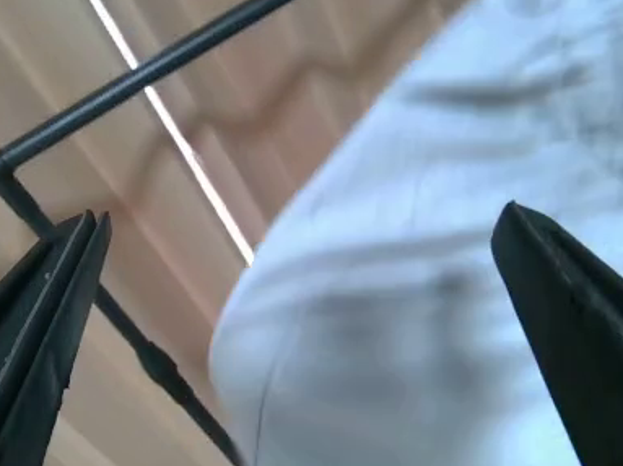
Input: i need the depth for the spot at (332, 88)
Use centimetres. Roughly is fine. Say it as you would aloud.
Output: Eighty centimetres
Input: what depth is the spot at (126, 401) at
Use centimetres. Roughly is fine. Say it as you would aloud.
Output: Ninety centimetres
Input: Depth reading at the spot at (132, 267) (centimetres)? Roughly is fine. Say it as you would aloud.
Output: Eighty-one centimetres
Input: quick check: the spot at (296, 36) or the spot at (161, 273) closer to cam?
Output: The spot at (296, 36)
Input: Next: the spot at (178, 125) or the spot at (163, 310), which is closer to the camera?
Output: The spot at (178, 125)
Input: how far away is the spot at (296, 36) from the spot at (126, 401)
Use centimetres. Roughly is fine. Say it as you would aloud.
Output: Sixty-six centimetres
Input: I'm wondering how far the spot at (161, 273) is from the spot at (178, 125). Use centimetres. Roughly is fine. Say it as you would aloud.
Output: Twenty-six centimetres
Input: Calculate the distance from the spot at (332, 88) to the spot at (163, 310). Use centimetres. Roughly is fine. Say it as you would aloud.
Output: Forty-five centimetres
